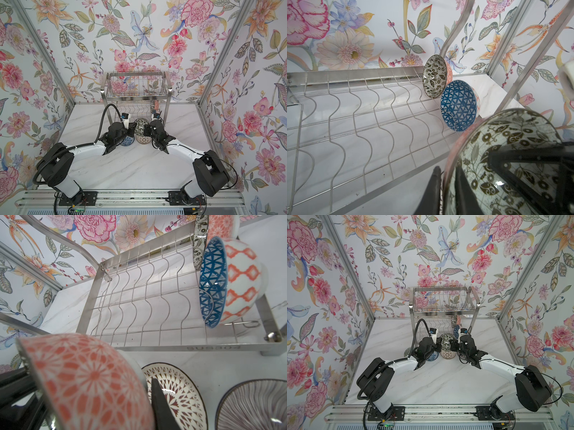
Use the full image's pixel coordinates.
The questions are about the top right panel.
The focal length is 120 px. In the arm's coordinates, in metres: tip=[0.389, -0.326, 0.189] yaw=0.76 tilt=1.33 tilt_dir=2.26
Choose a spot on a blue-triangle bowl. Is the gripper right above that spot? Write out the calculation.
Blue-triangle bowl: at (459, 104)
Going straight down, the gripper lands at: (447, 174)
Offset right in the image ≈ 0.055 m
Offset up in the image ≈ 0.191 m
Image right, in the arm's axes = (cos(yaw), sin(yaw)) = (cos(0.76), sin(0.76)) = (0.725, 0.689)
Image up, in the arm's axes = (-sin(yaw), cos(yaw)) = (-0.689, 0.725)
Move = offset right × image right + offset up × image up = 0.055 × (0.725, 0.689) + 0.191 × (-0.689, 0.725) = (-0.092, 0.176) m
New position = tip + move = (0.389, -0.326) + (-0.092, 0.176) = (0.297, -0.150) m
Length of the move = √((-0.092)² + 0.176²) = 0.199 m
Lined up (within 0.02 m)? 0.199 ≥ 0.02, so no
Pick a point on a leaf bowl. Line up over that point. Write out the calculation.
Leaf bowl: at (434, 76)
Going straight down, the gripper lands at: (447, 174)
Offset right in the image ≈ -0.013 m
Offset up in the image ≈ 0.331 m
Image right, in the arm's axes = (cos(yaw), sin(yaw)) = (cos(0.76), sin(0.76)) = (0.725, 0.689)
Image up, in the arm's axes = (-sin(yaw), cos(yaw)) = (-0.689, 0.725)
Move = offset right × image right + offset up × image up = -0.013 × (0.725, 0.689) + 0.331 × (-0.689, 0.725) = (-0.237, 0.231) m
New position = tip + move = (0.389, -0.326) + (-0.237, 0.231) = (0.152, -0.095) m
Length of the move = √((-0.237)² + 0.231²) = 0.331 m
Already lined up (within 0.02 m)? 0.331 ≥ 0.02, so no
